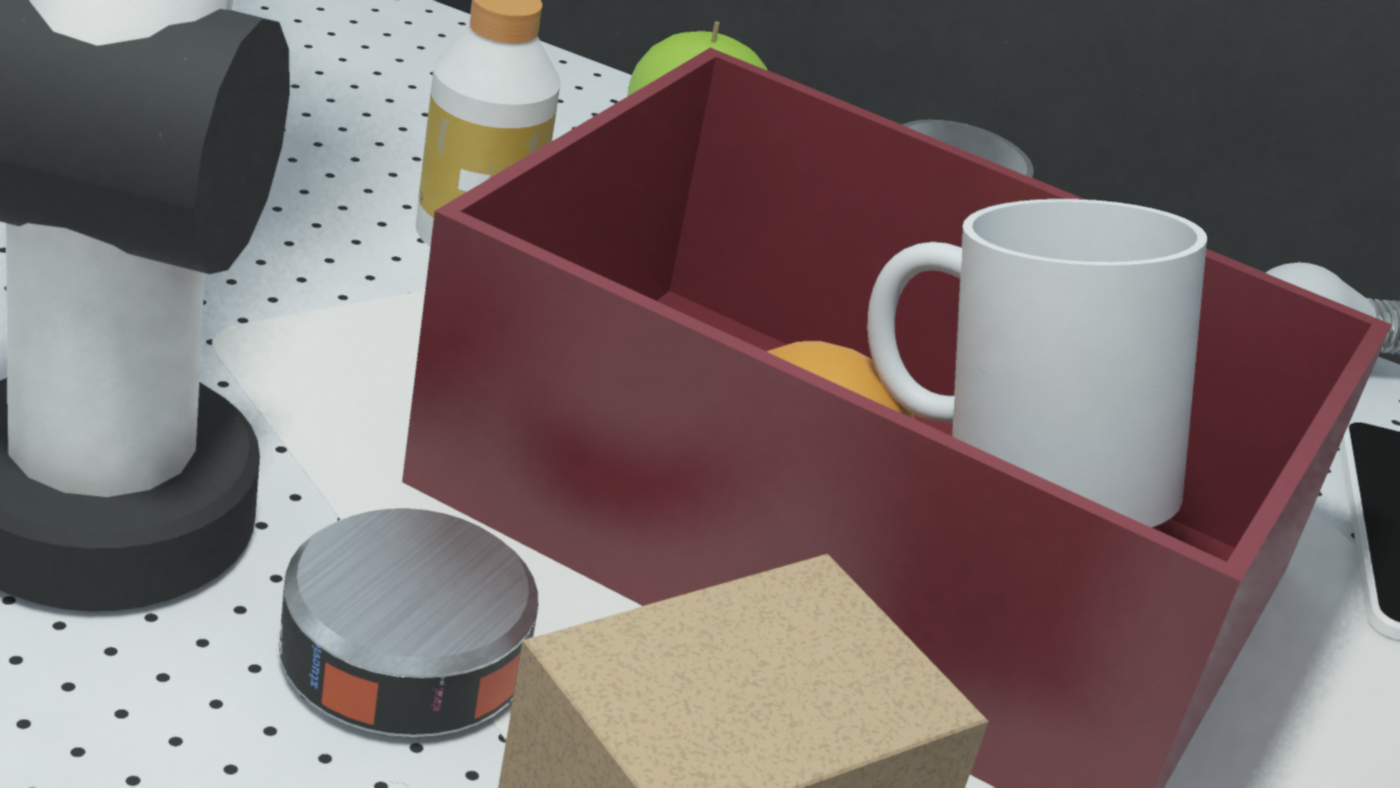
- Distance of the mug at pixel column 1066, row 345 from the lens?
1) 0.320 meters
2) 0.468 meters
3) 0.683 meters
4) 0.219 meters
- 3
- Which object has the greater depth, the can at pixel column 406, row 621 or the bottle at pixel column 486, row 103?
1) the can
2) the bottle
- 2
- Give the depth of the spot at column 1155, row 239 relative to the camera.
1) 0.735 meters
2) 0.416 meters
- 1
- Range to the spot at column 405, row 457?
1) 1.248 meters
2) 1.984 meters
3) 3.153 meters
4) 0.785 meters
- 4
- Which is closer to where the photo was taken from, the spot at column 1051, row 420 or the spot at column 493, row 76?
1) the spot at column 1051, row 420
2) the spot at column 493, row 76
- 1
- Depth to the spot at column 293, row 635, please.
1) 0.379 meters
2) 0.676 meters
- 2
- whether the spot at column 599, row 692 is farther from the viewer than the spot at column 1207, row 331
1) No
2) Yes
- 1
